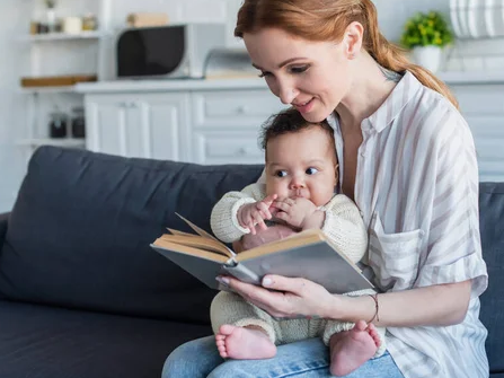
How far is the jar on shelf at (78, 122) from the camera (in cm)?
537.1
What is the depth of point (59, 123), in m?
5.438
